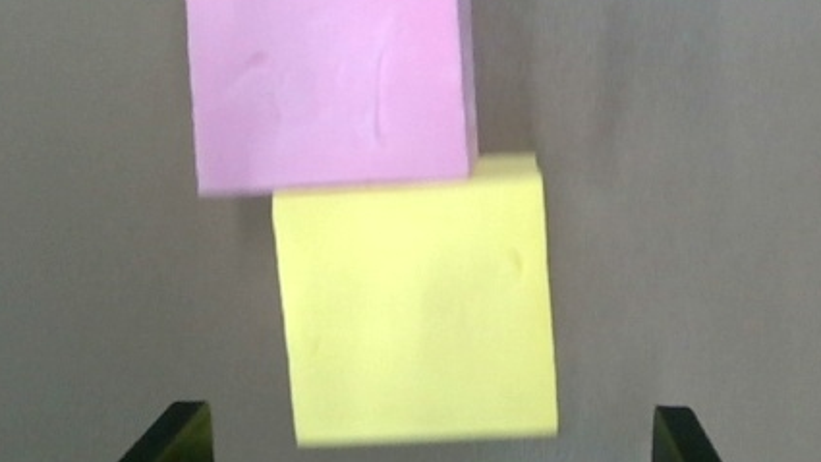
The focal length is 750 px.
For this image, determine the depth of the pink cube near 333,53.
The camera is 16.8 cm from the pink cube near 333,53.
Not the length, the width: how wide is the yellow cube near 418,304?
Maybe 6.2 cm.
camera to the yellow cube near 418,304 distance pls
Maybe 17.4 cm.
